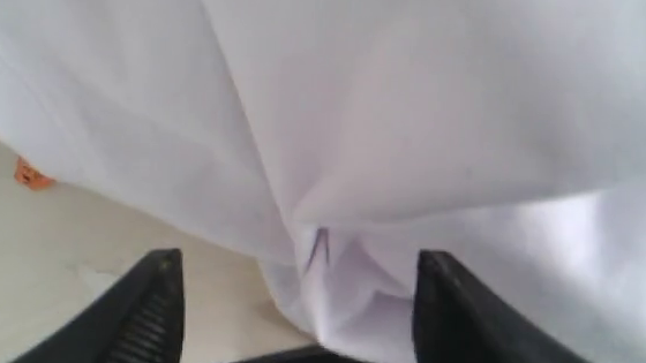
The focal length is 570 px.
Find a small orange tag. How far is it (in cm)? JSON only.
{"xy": [32, 175], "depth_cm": 24.6}
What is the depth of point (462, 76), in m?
0.204
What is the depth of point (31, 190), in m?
0.250
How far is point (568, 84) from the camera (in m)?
0.197
